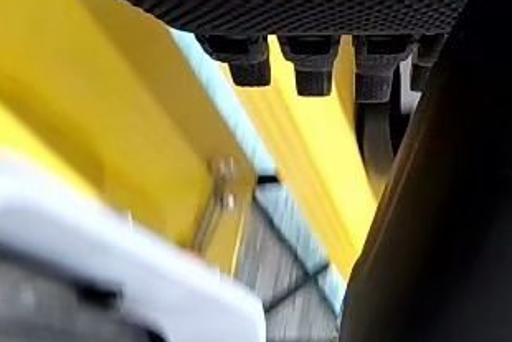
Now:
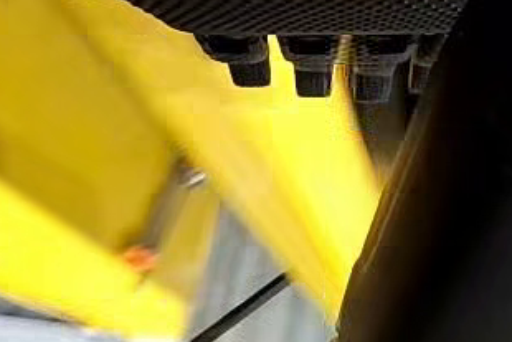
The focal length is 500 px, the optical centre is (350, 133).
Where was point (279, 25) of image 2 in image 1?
on the gripper
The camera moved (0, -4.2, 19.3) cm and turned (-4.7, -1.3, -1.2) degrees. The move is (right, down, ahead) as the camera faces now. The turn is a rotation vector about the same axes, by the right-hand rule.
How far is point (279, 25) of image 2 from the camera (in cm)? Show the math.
In image 1: it moves with the camera, so can't triangulate
Estimated depth ≈ 8.9 cm
